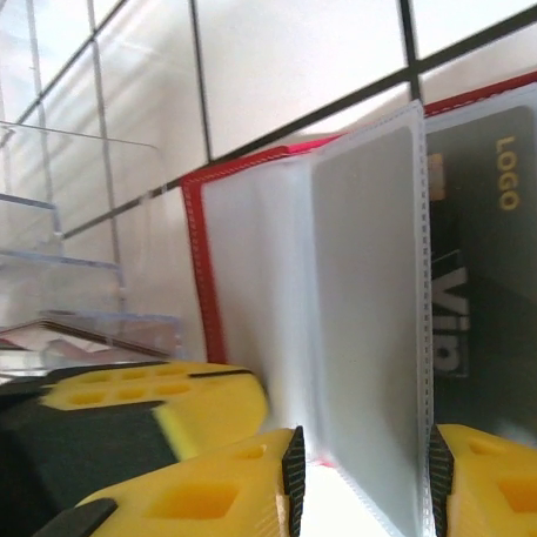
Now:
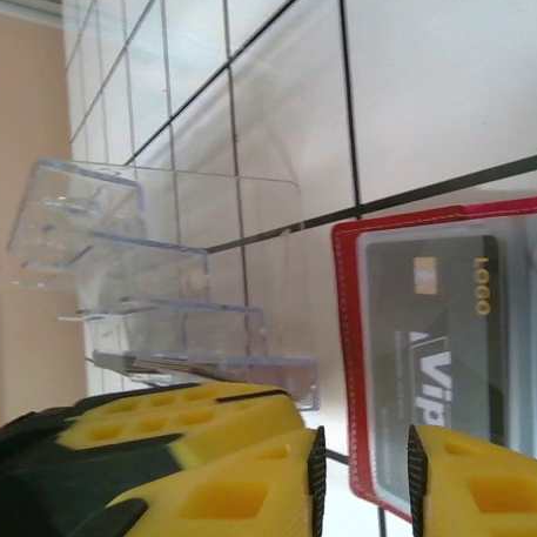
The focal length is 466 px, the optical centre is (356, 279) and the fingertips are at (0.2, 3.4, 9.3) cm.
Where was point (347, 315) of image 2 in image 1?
[200, 263]
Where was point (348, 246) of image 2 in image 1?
[196, 194]
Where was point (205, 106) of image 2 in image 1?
[72, 81]
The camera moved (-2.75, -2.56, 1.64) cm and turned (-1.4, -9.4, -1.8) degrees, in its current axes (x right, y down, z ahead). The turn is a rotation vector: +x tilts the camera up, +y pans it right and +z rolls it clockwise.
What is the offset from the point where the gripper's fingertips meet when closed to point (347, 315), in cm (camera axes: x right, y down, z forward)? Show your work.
Match in image 1: (200, 263)
Lens distortion: small
Corrected for the turn = (200, 263) rotated by (1.4, 9.4, 1.8) degrees = (282, 249)
Shift in y = 249 - 315 = -66 px
Pixels from centre = 249 - 279 = -30 px
Depth = (focal length × move down - pixels from centre × move ahead) / shift = (466 × (-2.56) - (-30) × 1.64) / (-66) = (-1192.96 - (-49.2)) / (-66) = -1143.76 / (-66) = 17.3 cm
Right of the camera = (x - centre x) × depth / focal length = (347 - 356) × 17.3 / 466 = -0.3 cm
Down from the camera = (y - centre y) × depth / focal length = (315 - 279) × 17.3 / 466 = 1.3 cm
From the fingertips = (right, down, depth) - fingertips = (-0.3, 1.3, 17.3) - (0.2, 3.4, 9.3) = (-0.5, -2.1, 8.0) cm
Would the fingertips close on that exact spot? no
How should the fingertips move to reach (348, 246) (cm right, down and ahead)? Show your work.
Match in image 1: (196, 194)
Lens distortion: small
Corrected for the turn = (196, 194) rotated by (1.4, 9.4, 1.8) degrees = (280, 182)
Shift in x = 280 - 348 = -68 px
Pixels from centre = 280 - 356 = -76 px
Depth = (focal length × move right - pixels from centre × move ahead) / shift = (466 × (-2.75) - (-76) × 1.64) / (-68) = (-1281.5 - (-124.64)) / (-68) = -1156.86 / (-68) = 17.0 cm
Right of the camera = (x - centre x) × depth / focal length = (348 - 356) × 17.0 / 466 = -0.3 cm
Down from the camera = (y - centre y) × depth / focal length = (246 - 279) × 17.0 / 466 = -1.2 cm
From the fingertips = (right, down, depth) - fingertips = (-0.3, -1.2, 17.0) - (0.2, 3.4, 9.3) = (-0.5, -4.6, 7.7) cm
Would the fingertips close on that exact spot? no
